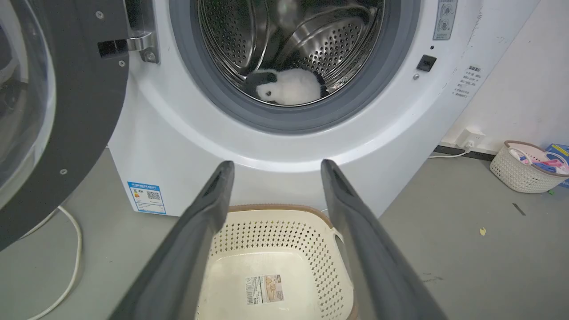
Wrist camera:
Query: how far is the label sticker seen at <264, 289> from the spot at pixel <359, 68> in real life
In cm, please. Answer in a sentence.
Result: The Euclidean distance from the spot at pixel <359, 68> to the label sticker seen at <264, 289> measures 49.4 cm.
Query: Compute the depth of the basket seen at <285, 235> in camera coordinates. In cm, please. Tell me briefly.
Result: The depth of the basket seen at <285, 235> is 52.7 cm.
Query: Estimate the distance from the camera to the label sticker seen at <264, 289>. In cm, please. Answer in a sentence.
Result: The camera sees the label sticker seen at <264, 289> at a depth of 47.4 cm.
Query: Need the closer of the spot at pixel <243, 102> and the spot at pixel <414, 76> to the camera. Answer in a sentence.
Result: From the camera's viewpoint, the closer of the spot at pixel <243, 102> and the spot at pixel <414, 76> is the spot at pixel <414, 76>.
Query: need distance the basket seen at <285, 235> to the spot at pixel <396, 188>
In cm, please. Answer in a sentence.
Result: The distance separating the basket seen at <285, 235> and the spot at pixel <396, 188> is roughly 27.9 cm.
Query: Need depth of the spot at pixel <511, 130> from the camera. In cm, please. Answer in a sentence.
Result: The spot at pixel <511, 130> appears at a camera distance of 99.7 cm.
Query: Can you tell how far the spot at pixel <359, 68> is from the camera? In cm, please. Answer in a sentence.
Result: The spot at pixel <359, 68> appears at a camera distance of 37.4 cm.
